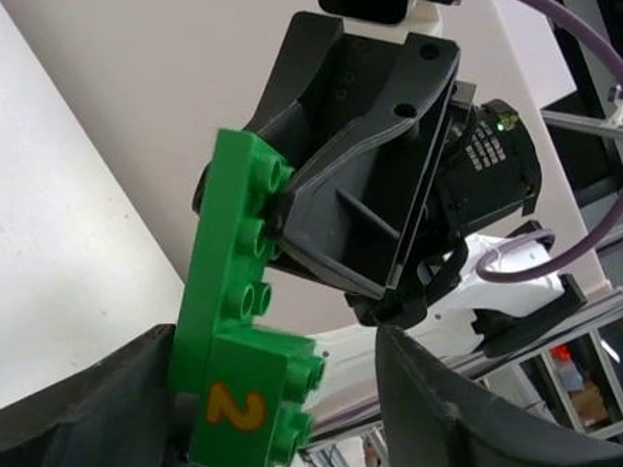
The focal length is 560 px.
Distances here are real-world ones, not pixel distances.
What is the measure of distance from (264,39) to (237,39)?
0.114 ft

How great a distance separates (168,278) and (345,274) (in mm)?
586

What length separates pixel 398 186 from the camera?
0.701ft

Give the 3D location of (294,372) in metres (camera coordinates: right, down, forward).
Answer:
(-0.004, 0.031, 0.124)

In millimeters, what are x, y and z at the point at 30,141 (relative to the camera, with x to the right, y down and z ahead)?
(-298, -97, 590)

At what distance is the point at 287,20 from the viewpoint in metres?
0.72

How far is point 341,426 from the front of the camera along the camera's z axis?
2.610 feet

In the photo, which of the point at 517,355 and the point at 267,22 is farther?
the point at 267,22

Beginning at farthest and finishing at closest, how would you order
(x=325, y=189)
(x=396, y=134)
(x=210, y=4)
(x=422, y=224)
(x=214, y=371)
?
(x=210, y=4) → (x=422, y=224) → (x=396, y=134) → (x=325, y=189) → (x=214, y=371)

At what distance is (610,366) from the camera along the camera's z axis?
3.00 metres

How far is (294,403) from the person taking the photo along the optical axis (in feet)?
0.43

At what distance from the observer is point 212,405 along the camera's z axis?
12.4cm

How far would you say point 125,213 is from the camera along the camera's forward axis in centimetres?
71.5

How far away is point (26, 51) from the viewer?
0.69 meters

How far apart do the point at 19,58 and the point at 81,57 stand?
0.10m

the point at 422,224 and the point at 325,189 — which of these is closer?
the point at 325,189

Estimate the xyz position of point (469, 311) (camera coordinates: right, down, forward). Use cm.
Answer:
(15.0, 7.5, 52.6)

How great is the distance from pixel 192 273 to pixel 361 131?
3.13 inches

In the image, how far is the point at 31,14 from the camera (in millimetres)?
725

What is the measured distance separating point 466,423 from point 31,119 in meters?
0.65

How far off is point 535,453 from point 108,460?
0.220 feet

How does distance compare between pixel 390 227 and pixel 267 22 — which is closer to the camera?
pixel 390 227

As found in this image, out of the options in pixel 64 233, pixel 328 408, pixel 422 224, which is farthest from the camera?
pixel 328 408
